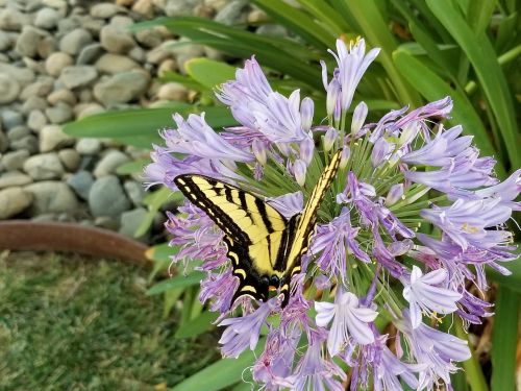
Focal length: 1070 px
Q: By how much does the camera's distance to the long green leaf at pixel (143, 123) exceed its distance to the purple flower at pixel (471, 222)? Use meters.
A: 0.293m behind.
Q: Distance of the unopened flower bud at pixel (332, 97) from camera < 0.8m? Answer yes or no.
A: yes
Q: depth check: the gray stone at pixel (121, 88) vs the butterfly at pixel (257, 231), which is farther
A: I'd go with the gray stone.
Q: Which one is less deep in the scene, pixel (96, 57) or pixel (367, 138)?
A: Pixel (367, 138) is in front.
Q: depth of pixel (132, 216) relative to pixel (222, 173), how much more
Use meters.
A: Just about 0.708m.
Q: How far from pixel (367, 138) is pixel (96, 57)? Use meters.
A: 1.041m
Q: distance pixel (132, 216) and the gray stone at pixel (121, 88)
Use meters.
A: They're about 0.258m apart.
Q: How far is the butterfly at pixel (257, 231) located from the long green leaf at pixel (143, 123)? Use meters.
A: approx 0.332m
